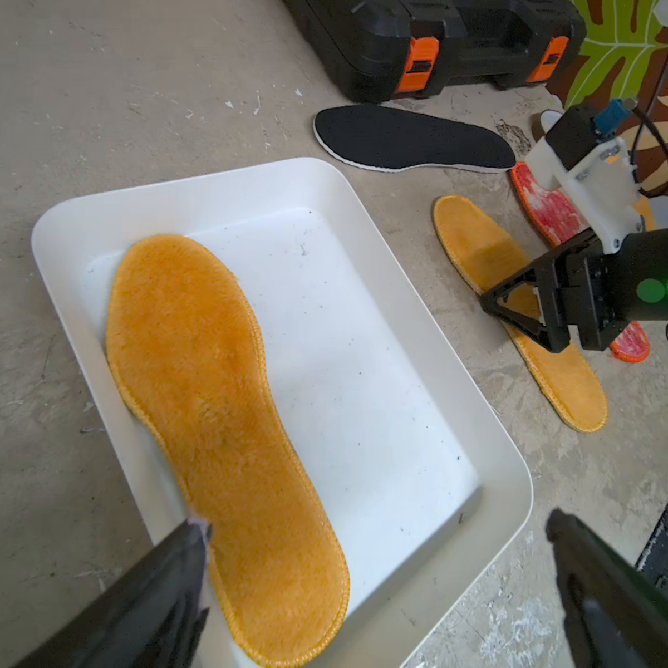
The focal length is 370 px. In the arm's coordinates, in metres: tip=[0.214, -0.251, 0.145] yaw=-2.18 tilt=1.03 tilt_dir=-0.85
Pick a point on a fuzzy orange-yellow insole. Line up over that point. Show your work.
Fuzzy orange-yellow insole: at (183, 332)
Where the gripper would land: (301, 546)
Offset right in the image ~ -0.079 m
Offset up in the image ~ 0.102 m
Image right, in the arm's axes = (cos(yaw), sin(yaw)) = (cos(-2.18), sin(-2.18)) = (-0.572, -0.820)
Image up, in the arm's axes = (-sin(yaw), cos(yaw)) = (0.820, -0.572)
Move = offset right * image right + offset up * image up = -0.079 * (-0.572, -0.820) + 0.102 * (0.820, -0.572) = (0.129, 0.006) m
Goal = tip + move = (0.214, -0.251) + (0.129, 0.006) = (0.343, -0.245) m
Length of the move = sqrt(0.129**2 + 0.006**2) = 0.129 m
Already lined up (within 0.02 m)? 0.129 >= 0.02, so no
